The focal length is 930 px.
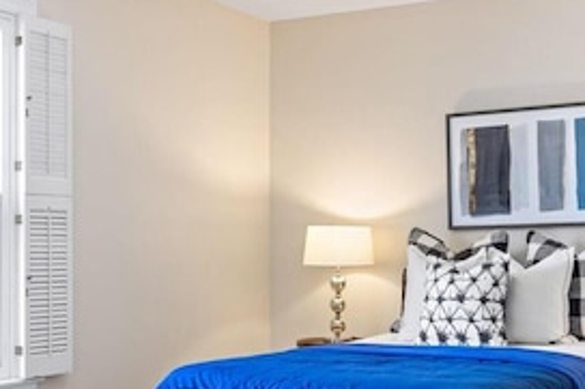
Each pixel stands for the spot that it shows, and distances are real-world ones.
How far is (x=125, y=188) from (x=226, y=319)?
42.2 inches

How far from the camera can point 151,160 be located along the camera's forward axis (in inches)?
191

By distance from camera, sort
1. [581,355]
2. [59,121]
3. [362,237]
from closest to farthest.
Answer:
1. [581,355]
2. [59,121]
3. [362,237]

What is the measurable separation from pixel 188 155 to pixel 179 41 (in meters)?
0.60

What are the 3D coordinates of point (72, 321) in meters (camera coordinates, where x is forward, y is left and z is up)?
(4.32, 1.00, -0.58)

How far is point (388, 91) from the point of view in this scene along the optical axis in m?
5.34

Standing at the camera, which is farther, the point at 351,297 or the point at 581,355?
the point at 351,297

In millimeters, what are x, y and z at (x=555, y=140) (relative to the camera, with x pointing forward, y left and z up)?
(4757, -1366, 279)

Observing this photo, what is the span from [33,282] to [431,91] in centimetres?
237

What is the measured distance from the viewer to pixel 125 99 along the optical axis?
4.73 m

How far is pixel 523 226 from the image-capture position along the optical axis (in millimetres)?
4824

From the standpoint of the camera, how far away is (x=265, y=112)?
5.73 m

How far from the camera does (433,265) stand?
441cm

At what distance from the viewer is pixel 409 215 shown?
5216 mm

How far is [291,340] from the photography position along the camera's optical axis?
18.3 feet

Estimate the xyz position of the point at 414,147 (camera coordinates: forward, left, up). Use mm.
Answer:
(5230, -687, 264)

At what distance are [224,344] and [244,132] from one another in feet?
4.10

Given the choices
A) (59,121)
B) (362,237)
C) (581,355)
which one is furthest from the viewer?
(362,237)

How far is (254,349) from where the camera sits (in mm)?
5542

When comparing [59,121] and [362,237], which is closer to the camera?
[59,121]

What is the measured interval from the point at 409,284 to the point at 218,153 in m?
1.39

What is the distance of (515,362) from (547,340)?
2.54 ft
